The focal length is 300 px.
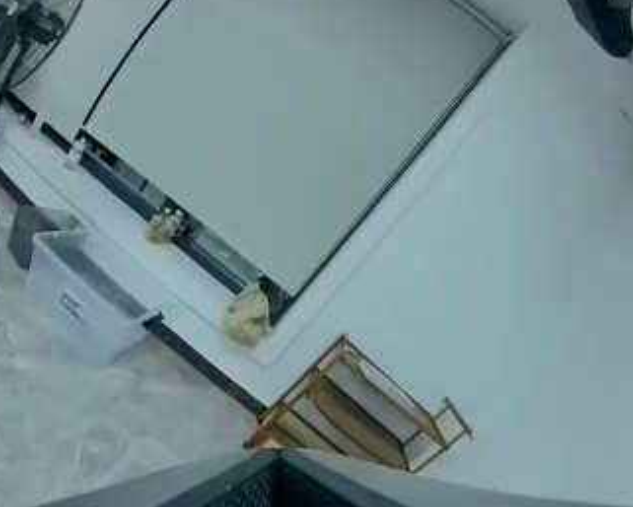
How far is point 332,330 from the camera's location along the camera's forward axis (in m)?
1.410

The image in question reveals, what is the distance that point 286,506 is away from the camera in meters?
0.083

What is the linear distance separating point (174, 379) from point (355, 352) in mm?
899

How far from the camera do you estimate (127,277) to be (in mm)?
1395

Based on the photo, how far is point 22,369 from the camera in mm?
718

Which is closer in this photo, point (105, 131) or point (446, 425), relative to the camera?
point (446, 425)

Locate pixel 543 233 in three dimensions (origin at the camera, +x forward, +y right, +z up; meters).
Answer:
(1.356, 1.143, 0.132)

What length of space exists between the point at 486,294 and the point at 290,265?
99.6 centimetres

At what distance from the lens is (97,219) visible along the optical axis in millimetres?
1388

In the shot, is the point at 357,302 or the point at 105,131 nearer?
the point at 357,302

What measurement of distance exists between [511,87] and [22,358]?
244.6 cm

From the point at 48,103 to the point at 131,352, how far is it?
1864mm

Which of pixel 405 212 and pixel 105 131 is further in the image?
pixel 105 131

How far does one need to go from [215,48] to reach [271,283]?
1394mm

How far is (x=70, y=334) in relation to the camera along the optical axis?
3.265 feet

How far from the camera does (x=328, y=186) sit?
1536 millimetres

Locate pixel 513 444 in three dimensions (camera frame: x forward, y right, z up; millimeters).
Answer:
(1005, 868, -776)

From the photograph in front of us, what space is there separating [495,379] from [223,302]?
1.515 m

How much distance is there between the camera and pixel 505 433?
108.2 centimetres

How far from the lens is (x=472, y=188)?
4.460ft

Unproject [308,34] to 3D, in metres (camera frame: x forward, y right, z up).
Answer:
(1.499, -0.021, 1.203)
